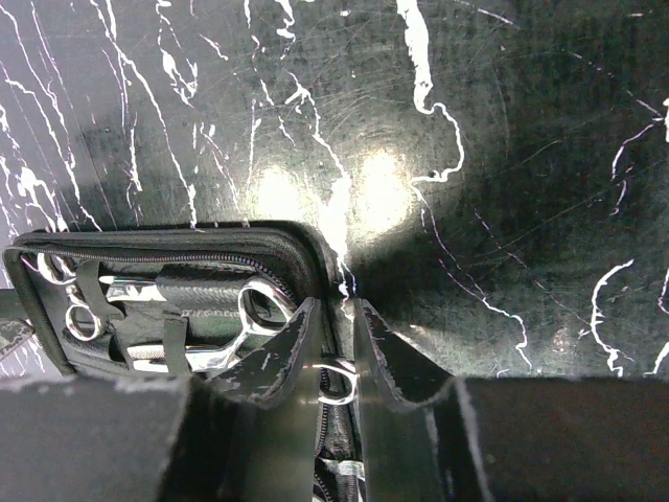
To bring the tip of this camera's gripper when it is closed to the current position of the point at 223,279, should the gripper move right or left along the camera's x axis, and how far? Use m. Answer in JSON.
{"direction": "left", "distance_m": 0.044}

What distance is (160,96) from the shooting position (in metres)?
0.158

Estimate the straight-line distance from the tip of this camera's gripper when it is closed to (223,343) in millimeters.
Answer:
68

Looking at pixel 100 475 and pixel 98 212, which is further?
pixel 98 212

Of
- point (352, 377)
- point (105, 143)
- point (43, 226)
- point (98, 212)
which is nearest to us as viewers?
point (352, 377)

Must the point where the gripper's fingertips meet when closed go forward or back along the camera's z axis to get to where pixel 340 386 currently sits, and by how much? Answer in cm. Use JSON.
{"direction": "forward", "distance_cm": 1.9}

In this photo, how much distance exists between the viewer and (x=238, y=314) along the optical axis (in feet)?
0.560

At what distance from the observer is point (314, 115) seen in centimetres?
13.1

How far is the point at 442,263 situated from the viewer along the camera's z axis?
13.0cm

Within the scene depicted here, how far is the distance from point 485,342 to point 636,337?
4.1cm

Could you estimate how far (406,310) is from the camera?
0.144 m

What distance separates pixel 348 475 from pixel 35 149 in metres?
0.225

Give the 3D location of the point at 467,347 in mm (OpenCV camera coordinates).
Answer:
(44, 31, 138)

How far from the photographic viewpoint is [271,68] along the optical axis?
0.132m

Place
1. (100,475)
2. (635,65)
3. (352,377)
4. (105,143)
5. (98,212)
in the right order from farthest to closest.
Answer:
(98,212) → (105,143) → (352,377) → (635,65) → (100,475)

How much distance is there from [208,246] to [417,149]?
95mm

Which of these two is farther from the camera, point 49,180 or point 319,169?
point 49,180

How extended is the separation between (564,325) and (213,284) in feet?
0.413

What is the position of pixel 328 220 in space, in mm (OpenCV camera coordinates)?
(-3, -12, 144)

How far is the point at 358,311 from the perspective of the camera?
5.16 inches

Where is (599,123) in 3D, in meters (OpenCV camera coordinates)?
(0.063, -0.032, 0.098)

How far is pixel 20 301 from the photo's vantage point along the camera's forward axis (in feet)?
0.842

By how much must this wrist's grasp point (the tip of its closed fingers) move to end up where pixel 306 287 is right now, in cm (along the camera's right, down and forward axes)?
(-1.0, -0.8, 0.2)

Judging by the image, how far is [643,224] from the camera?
0.102 metres

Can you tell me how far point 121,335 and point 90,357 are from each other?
46 mm

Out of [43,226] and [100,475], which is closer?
[100,475]
